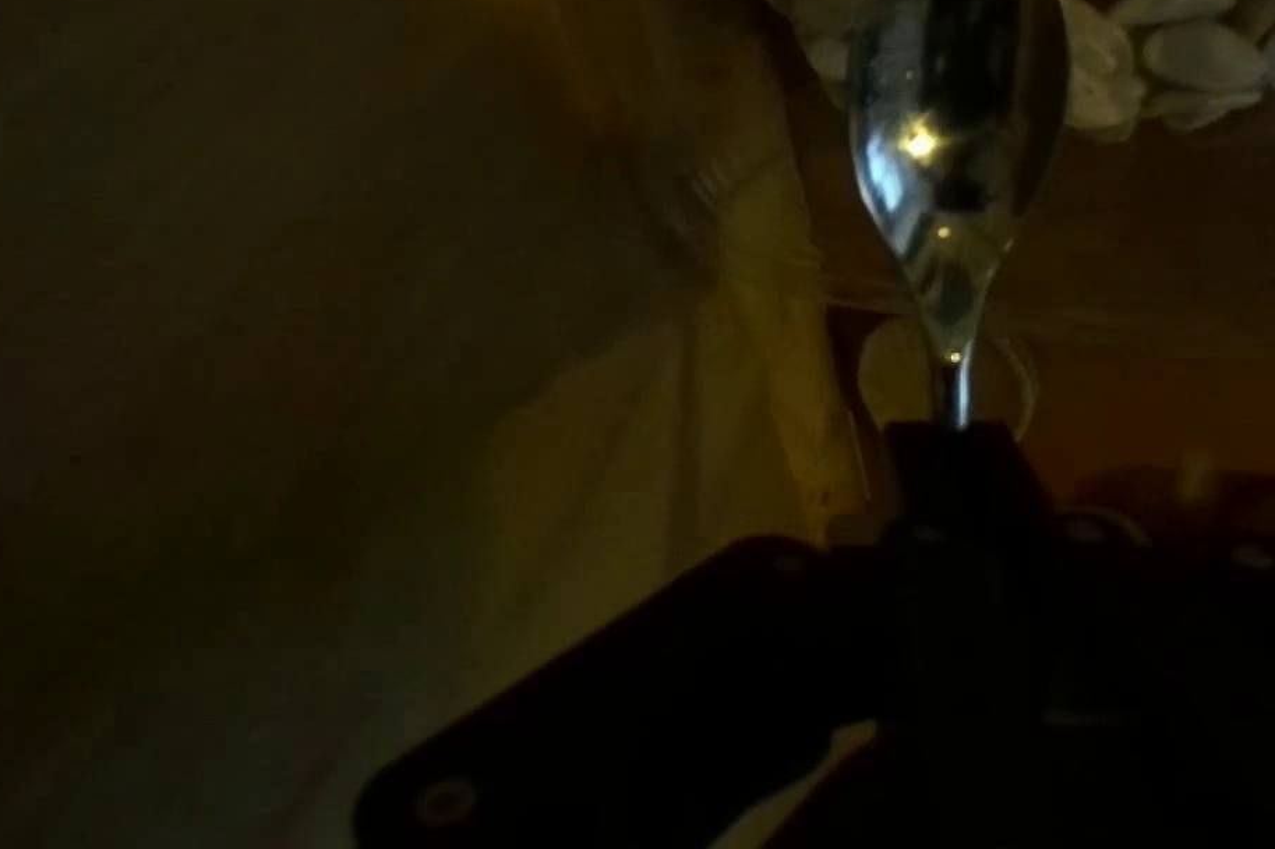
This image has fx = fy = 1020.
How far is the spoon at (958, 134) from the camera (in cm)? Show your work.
Actual size ≈ 3.1 cm
Edge pixels: (846, 109), (1052, 155)
Apparent size = √((1052 − 846)² + (155 − 109)²) = 211 px
Depth = focal length × actual size ÷ apparent size = 1020 × 3.1 ÷ 211 = 15.0 cm
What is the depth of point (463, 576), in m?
0.183
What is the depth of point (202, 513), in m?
0.134
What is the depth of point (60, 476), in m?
0.117
